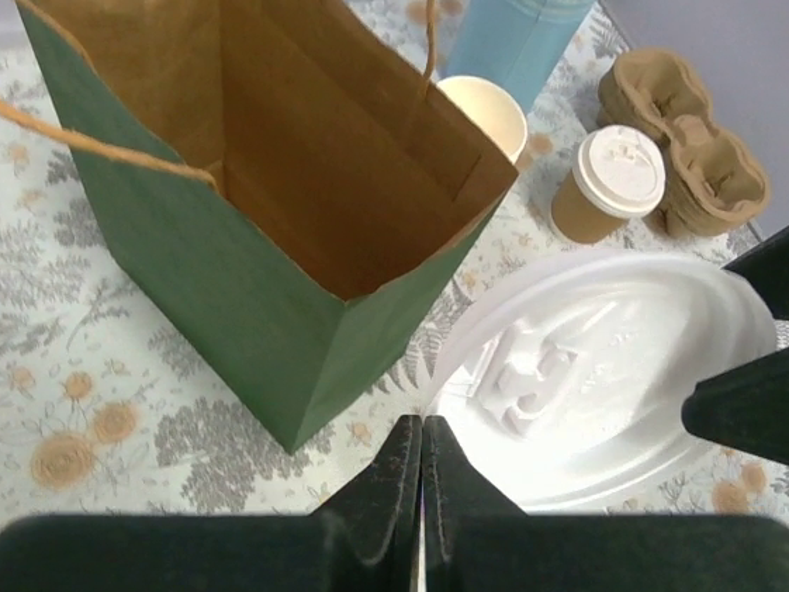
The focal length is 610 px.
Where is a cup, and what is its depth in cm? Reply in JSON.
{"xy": [612, 189], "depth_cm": 52.6}
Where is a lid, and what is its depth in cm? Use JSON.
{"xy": [578, 355], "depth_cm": 15.4}
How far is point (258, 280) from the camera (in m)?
0.269
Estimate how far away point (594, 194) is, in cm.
53.1
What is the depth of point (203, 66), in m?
0.378
